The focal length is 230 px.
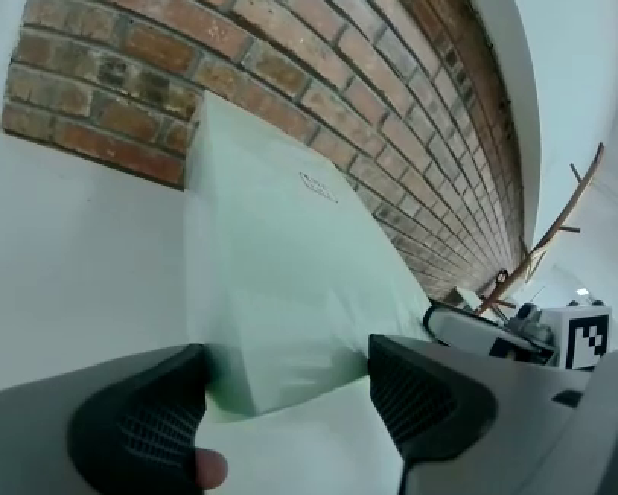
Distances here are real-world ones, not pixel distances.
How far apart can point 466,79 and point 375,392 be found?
71.7 centimetres

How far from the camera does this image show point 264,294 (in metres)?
0.09

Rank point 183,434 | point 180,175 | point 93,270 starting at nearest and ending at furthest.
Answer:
1. point 183,434
2. point 93,270
3. point 180,175

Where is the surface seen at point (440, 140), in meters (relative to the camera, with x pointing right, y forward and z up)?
(0.366, 0.560, 0.284)

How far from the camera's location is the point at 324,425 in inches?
9.50

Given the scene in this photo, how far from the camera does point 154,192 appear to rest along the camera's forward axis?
1.048 feet

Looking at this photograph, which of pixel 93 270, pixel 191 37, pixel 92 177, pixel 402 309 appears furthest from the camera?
pixel 92 177

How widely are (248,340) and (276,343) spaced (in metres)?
0.01

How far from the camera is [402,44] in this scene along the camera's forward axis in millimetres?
348

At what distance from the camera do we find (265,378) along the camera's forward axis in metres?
0.07

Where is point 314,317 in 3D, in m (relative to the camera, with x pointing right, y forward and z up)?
(0.003, 0.098, -0.030)

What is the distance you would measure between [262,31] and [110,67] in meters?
0.23

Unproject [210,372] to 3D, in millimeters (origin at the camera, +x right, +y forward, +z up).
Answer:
(-37, 79, -49)

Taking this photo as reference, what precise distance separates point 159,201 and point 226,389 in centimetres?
34.1

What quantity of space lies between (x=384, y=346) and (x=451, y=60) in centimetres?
64.4

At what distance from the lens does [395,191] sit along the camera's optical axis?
2.011 ft

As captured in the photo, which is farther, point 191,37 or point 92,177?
point 92,177

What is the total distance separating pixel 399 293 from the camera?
0.475ft

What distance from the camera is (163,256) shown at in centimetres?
25.9

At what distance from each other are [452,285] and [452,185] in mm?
1056

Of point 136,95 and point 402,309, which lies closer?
point 402,309

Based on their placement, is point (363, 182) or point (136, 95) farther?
point (363, 182)

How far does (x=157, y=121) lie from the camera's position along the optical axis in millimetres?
281
